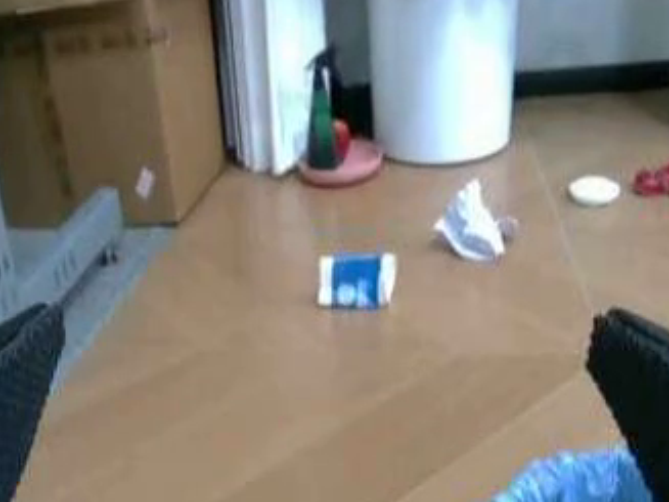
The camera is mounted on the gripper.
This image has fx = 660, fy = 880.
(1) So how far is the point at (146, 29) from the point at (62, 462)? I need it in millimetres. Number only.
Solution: 719
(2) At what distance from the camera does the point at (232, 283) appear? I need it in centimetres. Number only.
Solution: 116.3
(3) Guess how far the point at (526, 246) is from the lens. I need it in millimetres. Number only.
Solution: 1200
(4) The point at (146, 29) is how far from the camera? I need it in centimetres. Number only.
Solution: 128.8
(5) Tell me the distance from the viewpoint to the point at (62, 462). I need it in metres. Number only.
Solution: 0.795
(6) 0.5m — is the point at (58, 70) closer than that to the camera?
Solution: No.
